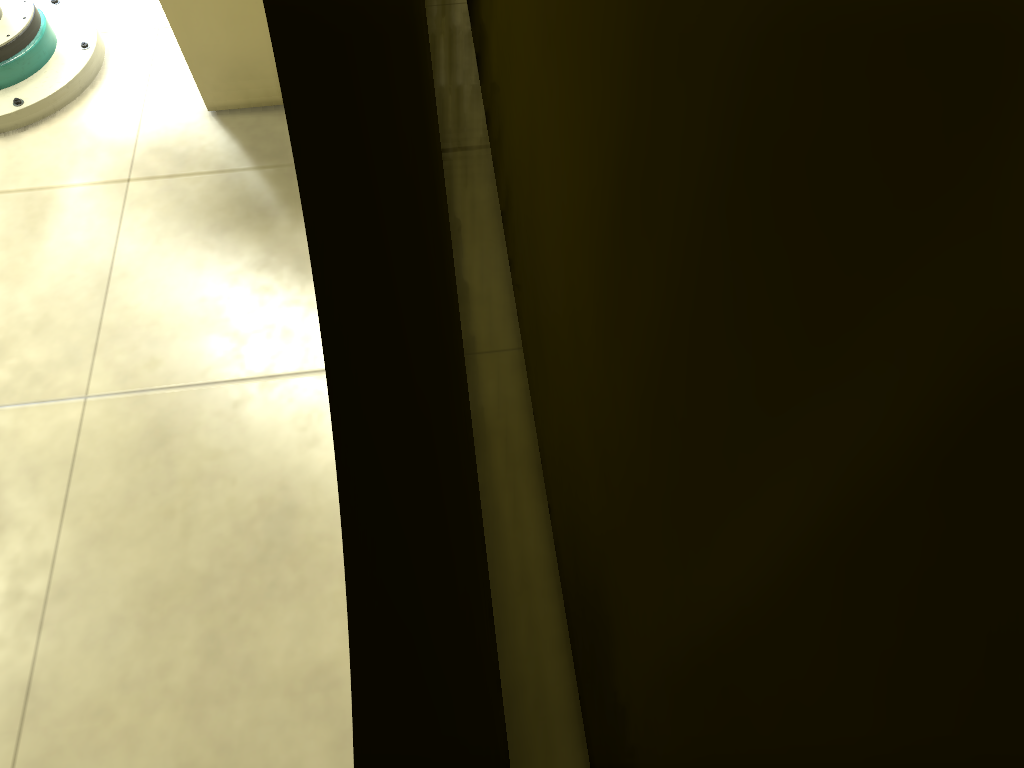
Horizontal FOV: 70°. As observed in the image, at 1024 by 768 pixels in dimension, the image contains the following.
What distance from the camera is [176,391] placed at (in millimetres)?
1434

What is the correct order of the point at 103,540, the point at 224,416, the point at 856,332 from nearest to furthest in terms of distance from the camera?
the point at 856,332 → the point at 103,540 → the point at 224,416

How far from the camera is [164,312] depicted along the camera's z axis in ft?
5.03

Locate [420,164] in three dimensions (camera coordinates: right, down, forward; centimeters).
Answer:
(-1.4, -3.5, 11.5)

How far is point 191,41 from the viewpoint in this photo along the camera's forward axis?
5.546 feet

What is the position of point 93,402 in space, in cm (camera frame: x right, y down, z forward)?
(-82.2, 3.6, 142.3)

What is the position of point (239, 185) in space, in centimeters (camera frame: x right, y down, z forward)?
(-64.7, -47.1, 172.1)

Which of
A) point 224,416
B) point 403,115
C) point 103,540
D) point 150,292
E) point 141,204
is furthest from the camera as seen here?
point 141,204

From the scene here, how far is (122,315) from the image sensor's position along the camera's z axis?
152.9 cm

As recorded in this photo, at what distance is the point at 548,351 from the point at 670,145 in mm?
659

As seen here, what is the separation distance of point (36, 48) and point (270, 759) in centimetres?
181.8

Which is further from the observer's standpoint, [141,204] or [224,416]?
[141,204]

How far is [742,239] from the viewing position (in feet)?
0.96

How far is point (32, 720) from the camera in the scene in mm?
1133

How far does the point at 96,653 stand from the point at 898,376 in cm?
133.5

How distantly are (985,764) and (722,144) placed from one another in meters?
0.23

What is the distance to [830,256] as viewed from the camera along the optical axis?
22.6cm

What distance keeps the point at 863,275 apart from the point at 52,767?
134.5 centimetres

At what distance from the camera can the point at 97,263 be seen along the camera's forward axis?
160.2 centimetres

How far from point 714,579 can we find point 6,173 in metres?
2.00

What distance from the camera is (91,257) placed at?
5.285 feet

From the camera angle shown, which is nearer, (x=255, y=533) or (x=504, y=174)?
(x=255, y=533)

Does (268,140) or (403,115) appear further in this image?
(268,140)
